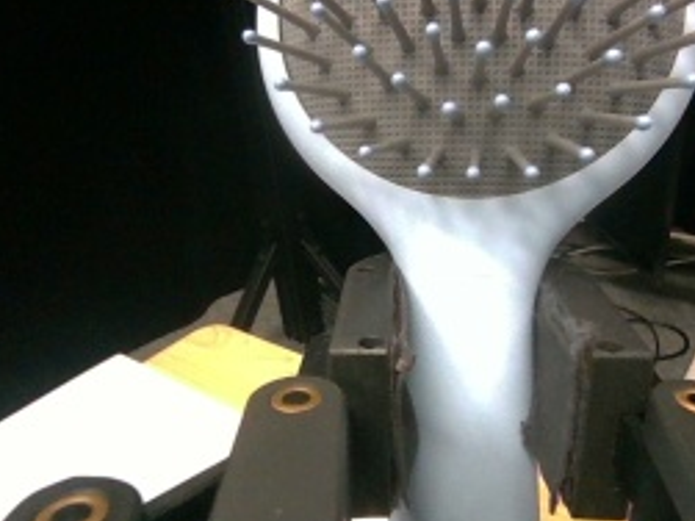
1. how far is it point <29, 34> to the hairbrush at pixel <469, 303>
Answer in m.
1.137 m
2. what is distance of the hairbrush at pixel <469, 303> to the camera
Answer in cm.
8.8 cm
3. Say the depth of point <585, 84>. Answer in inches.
3.2 in
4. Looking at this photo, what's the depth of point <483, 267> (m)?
0.088 m
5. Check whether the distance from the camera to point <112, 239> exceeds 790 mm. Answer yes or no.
yes
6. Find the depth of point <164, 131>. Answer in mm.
1270 mm
